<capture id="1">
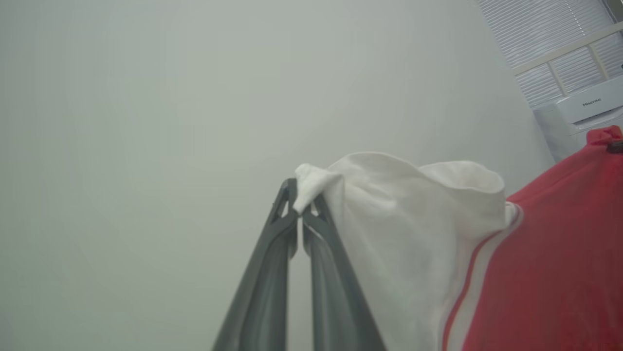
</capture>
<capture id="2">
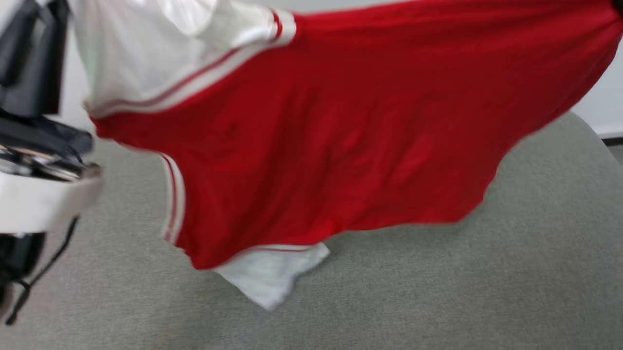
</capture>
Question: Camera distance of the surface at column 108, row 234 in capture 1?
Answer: It's roughly 451 millimetres from the lens.

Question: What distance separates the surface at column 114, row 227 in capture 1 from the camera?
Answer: 455 millimetres.

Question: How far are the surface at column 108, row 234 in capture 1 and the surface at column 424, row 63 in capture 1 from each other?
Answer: They're about 884 millimetres apart.

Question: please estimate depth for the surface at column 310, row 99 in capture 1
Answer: Close to 590 millimetres.

